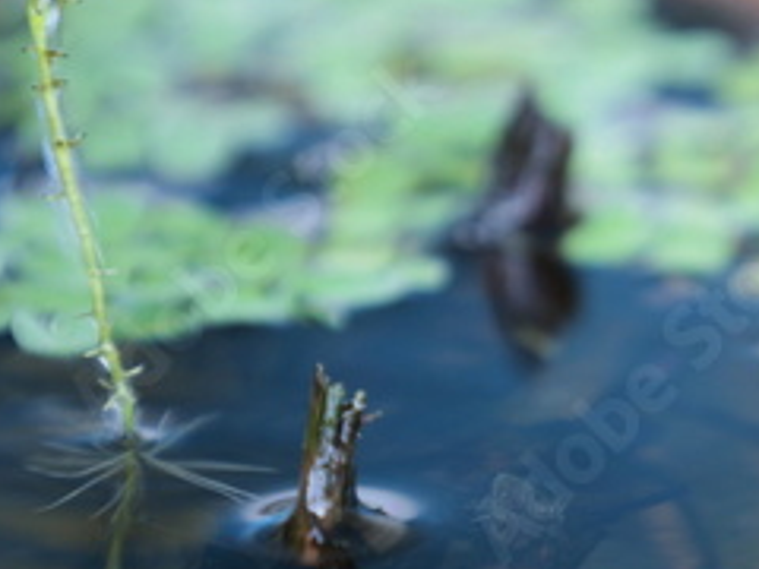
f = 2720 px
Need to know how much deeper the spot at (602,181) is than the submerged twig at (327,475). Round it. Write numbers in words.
six centimetres

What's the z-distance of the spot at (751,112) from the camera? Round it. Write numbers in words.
twenty-three centimetres

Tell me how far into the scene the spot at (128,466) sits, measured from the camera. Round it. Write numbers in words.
seventeen centimetres

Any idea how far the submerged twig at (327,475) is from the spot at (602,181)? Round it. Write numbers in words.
six centimetres

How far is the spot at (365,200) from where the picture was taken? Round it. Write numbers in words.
twenty-one centimetres

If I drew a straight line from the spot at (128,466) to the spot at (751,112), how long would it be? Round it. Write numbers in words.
seven centimetres

